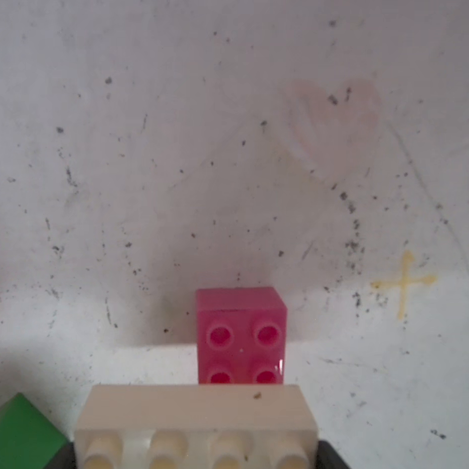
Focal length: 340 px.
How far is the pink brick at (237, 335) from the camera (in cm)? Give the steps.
Real size: about 3.0 cm
Edge pixels: (197, 335), (286, 335)
Size in pixels = 286 - 197 = 89 px
Distance = focal length * real size / size in pixels = 340 * 3.0 / 89 = 11.5 cm
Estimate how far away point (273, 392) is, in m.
0.10
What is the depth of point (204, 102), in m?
0.12
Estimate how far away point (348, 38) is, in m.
0.11
